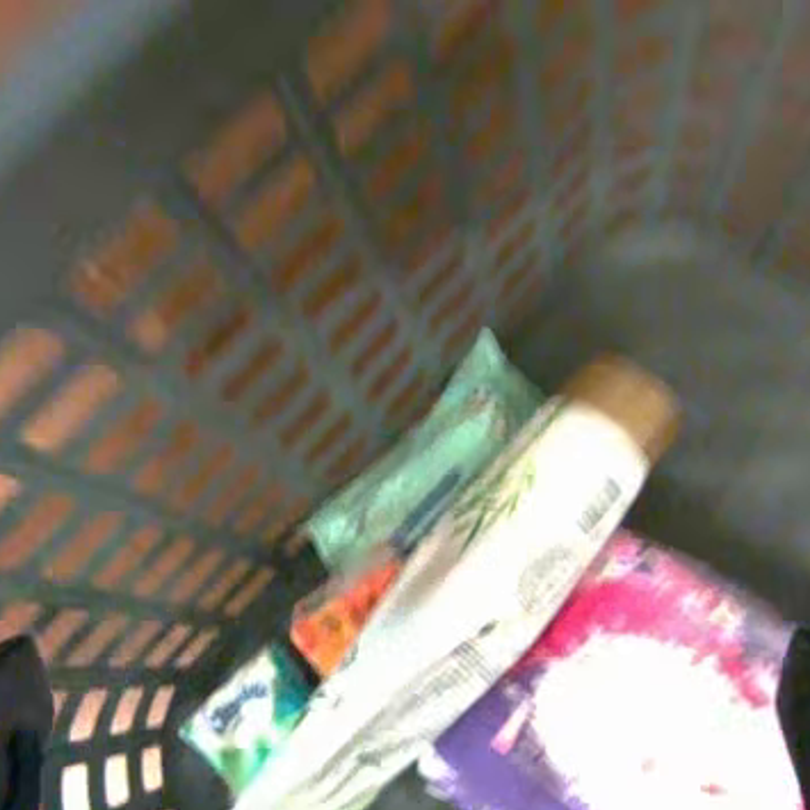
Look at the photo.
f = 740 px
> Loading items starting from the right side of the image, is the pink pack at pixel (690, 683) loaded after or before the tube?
before
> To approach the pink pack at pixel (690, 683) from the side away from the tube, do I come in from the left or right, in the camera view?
right
